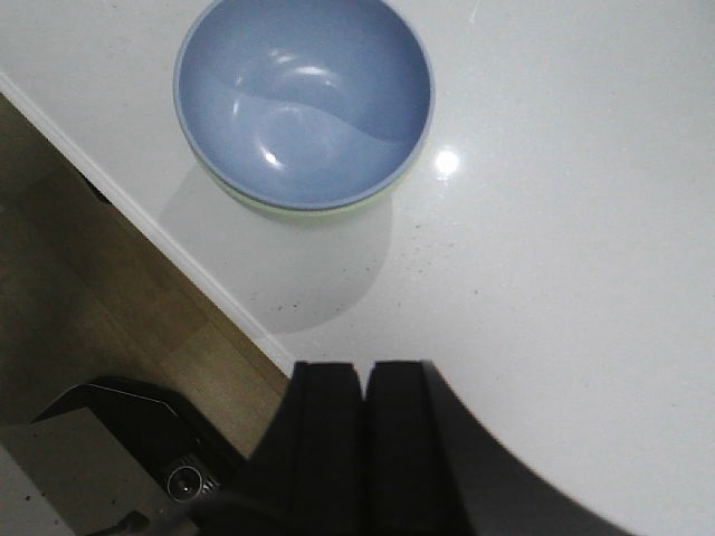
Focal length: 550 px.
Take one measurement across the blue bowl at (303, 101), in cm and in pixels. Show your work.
Physical size ≈ 13.3 cm
Opposite edges: (175, 104), (430, 104)
Size in pixels = 430 - 175 = 255 px
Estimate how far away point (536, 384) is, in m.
0.313
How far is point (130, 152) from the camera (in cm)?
35.2
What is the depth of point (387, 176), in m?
0.303
